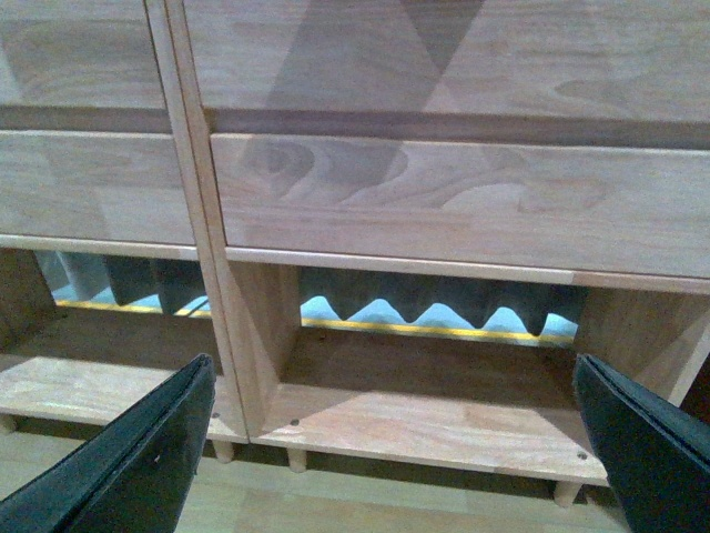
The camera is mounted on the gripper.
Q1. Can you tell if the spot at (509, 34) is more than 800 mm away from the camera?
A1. no

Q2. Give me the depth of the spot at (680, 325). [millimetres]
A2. The spot at (680, 325) sits 535 mm from the camera.

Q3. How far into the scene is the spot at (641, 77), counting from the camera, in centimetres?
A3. The estimated depth of the spot at (641, 77) from the camera is 36.5 cm.

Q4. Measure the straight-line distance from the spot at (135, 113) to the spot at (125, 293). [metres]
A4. The distance separating the spot at (135, 113) and the spot at (125, 293) is roughly 0.714 m.

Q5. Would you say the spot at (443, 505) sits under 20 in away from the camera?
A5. no

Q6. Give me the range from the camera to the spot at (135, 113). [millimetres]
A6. From the viewpoint of this photo, the spot at (135, 113) is 449 mm away.

